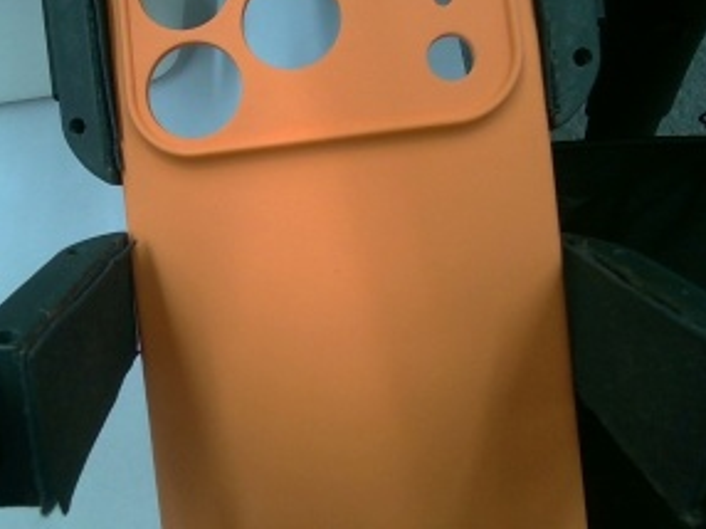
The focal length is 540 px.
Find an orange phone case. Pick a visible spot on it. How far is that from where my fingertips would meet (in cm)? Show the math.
Where the fingertips would meet: at (330, 268), depth ≈ 11.4 cm
Orange phone case: at (344, 226), depth ≈ 8.5 cm
Ahead = object depth - fingertip depth = 8.5 - 11.4 = -2.9 cm
Right of the fingertips ≈ 0.0 cm
Down from the fingertips ≈ -0.8 cm
Straight-line distance = sqrt(ahead^2 + right^2 + down^2) = sqrt((-2.9)^2 + 0.0^2 + (-0.8)^2) = 3.0 cm
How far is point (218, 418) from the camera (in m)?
0.09
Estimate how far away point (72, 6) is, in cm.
8.7
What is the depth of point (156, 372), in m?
0.09
